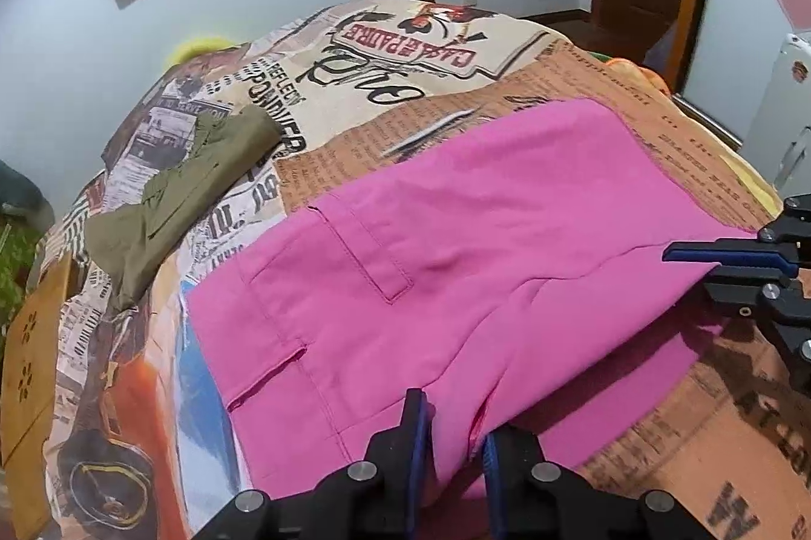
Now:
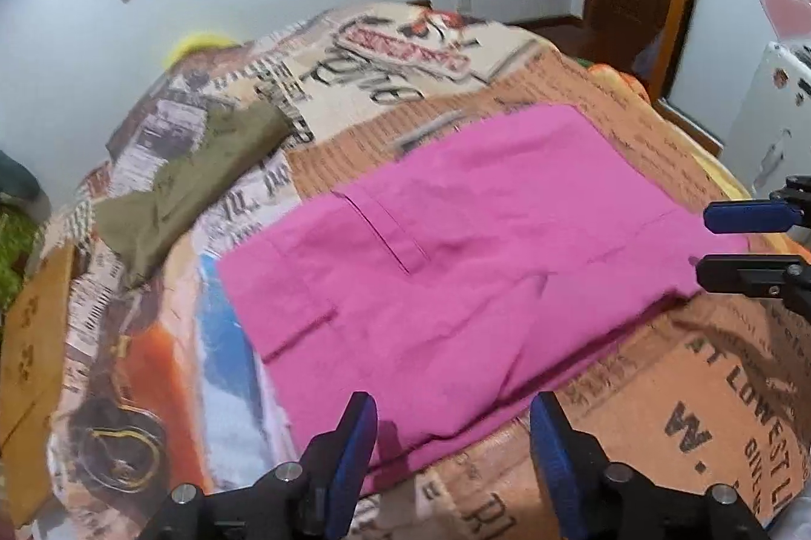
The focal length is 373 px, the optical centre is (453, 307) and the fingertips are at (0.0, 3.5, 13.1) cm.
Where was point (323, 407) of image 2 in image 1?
[291, 469]
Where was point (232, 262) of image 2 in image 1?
[203, 291]
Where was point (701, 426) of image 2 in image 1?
[749, 510]
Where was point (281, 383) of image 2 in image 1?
[245, 437]
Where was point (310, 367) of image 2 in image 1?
[276, 420]
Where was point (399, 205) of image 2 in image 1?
[381, 220]
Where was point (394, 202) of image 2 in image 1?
[376, 215]
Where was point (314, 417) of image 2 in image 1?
[281, 480]
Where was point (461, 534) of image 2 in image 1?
out of view
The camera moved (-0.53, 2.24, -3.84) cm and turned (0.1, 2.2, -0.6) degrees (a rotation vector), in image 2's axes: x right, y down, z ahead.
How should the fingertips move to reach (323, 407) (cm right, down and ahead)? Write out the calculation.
In image 1: (291, 469)
Lens distortion: too large to triangulate
Depth ≈ 16.4 cm
Right of the camera ≈ -6.1 cm
Down from the camera ≈ 4.7 cm
From the fingertips = (right, down, depth) - fingertips = (-6.1, 4.7, 16.4) - (0.0, 3.5, 13.1) = (-6.1, 1.2, 3.3) cm
Between the fingers? no
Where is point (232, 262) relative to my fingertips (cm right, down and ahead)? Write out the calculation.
In image 1: (203, 291)
Lens distortion: too large to triangulate
Depth ≈ 20.9 cm
Right of the camera ≈ -14.2 cm
Down from the camera ≈ -2.9 cm
From the fingertips = (right, down, depth) - fingertips = (-14.2, -2.9, 20.9) - (0.0, 3.5, 13.1) = (-14.2, -6.4, 7.8) cm
Between the fingers? no
